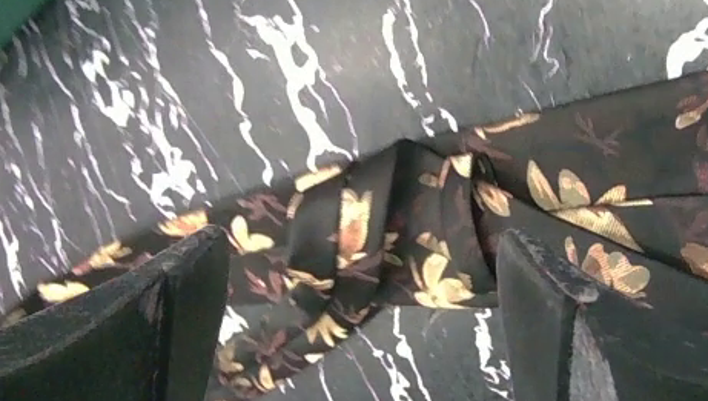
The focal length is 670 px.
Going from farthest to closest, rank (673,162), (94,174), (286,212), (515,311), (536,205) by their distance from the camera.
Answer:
(94,174) → (286,212) → (536,205) → (673,162) → (515,311)

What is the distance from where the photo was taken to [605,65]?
7.86 inches

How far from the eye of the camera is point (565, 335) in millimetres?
94

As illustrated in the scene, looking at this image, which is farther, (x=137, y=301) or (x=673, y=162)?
(x=673, y=162)

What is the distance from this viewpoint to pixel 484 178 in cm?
23.0

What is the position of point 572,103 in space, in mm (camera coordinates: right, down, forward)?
(71, -31, 210)

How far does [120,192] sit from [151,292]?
29.5cm

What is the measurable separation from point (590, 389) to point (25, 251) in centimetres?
46.7

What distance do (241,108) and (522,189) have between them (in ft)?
0.454

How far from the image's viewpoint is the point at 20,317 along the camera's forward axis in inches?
19.46

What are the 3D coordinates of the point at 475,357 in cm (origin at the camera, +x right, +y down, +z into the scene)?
(4.9, 6.2, 26.6)

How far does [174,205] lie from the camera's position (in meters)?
0.356

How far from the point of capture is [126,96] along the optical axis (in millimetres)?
353

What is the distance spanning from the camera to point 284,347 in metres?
0.334

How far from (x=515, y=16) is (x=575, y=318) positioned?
14.6 cm

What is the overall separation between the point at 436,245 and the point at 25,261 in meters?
0.352

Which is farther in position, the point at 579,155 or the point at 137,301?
the point at 579,155

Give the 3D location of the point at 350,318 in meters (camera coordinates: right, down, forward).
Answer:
(-0.001, 0.051, 0.292)

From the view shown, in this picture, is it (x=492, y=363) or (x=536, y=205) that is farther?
(x=492, y=363)

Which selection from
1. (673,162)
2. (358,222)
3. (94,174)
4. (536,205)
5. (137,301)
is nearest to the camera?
(137,301)

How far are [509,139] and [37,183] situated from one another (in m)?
0.332

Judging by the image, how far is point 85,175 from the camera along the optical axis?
40.0 centimetres

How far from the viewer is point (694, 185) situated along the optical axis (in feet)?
0.637
